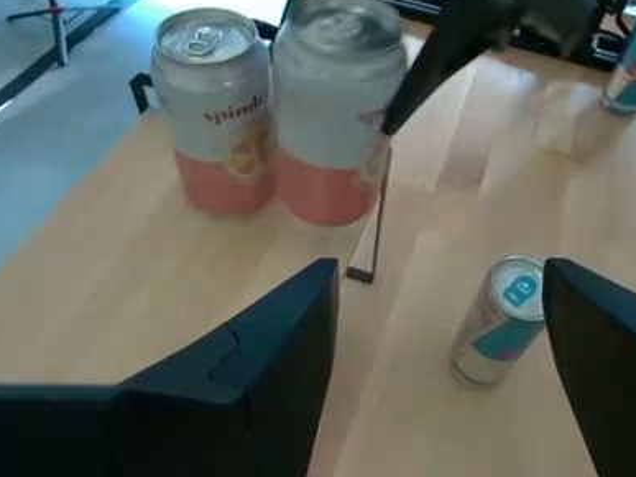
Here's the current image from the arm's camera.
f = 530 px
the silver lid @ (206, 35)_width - 5.1 centimeters
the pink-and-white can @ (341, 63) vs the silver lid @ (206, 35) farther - the silver lid
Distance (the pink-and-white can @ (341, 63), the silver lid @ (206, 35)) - 9.4 centimeters
